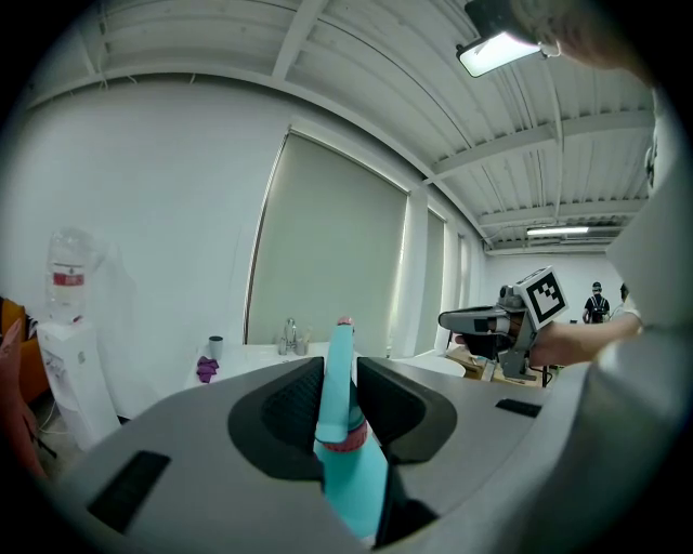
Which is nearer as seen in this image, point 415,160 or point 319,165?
point 319,165

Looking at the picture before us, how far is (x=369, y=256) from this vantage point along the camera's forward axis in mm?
1540

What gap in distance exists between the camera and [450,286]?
214.8 cm

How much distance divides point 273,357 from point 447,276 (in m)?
2.396

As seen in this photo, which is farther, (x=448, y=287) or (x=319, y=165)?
(x=448, y=287)

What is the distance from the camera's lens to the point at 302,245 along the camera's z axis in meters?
1.195

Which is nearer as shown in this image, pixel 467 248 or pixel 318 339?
pixel 318 339

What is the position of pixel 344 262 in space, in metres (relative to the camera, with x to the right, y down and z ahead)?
(-0.012, -0.130, 1.392)

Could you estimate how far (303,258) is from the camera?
1.203 m

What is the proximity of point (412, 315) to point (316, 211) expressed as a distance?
138.2 centimetres

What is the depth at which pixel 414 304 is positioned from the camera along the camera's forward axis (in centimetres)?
166.1

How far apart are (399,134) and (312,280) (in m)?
1.643

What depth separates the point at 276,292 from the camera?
110.3cm

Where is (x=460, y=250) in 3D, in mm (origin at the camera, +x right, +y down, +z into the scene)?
(2031, -482, 2539)

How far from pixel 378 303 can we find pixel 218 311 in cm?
134.5

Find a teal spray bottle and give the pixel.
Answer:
[348,433]

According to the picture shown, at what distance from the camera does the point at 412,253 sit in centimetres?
170.9

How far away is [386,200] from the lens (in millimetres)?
1650
